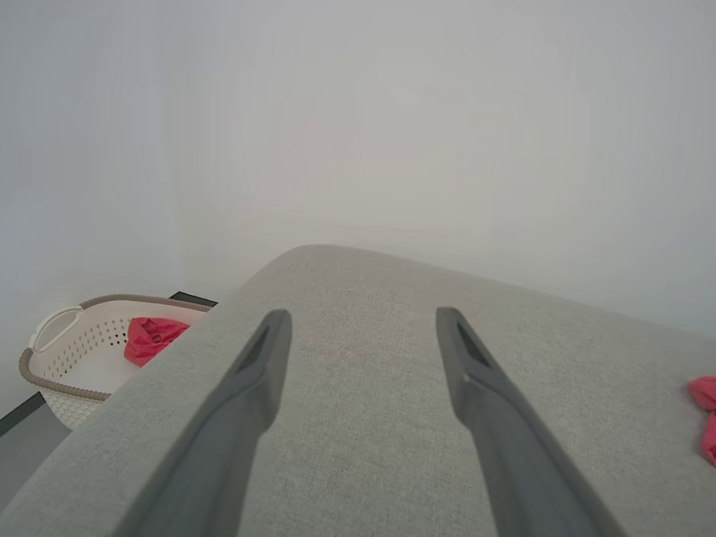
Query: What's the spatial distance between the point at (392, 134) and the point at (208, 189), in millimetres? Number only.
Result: 410
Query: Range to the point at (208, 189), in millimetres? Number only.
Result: 776
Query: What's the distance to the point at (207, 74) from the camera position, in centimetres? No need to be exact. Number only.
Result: 65
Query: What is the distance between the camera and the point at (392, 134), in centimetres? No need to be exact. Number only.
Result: 62
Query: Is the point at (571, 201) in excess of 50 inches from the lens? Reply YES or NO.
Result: NO.
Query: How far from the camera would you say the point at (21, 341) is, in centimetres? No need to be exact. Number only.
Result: 57
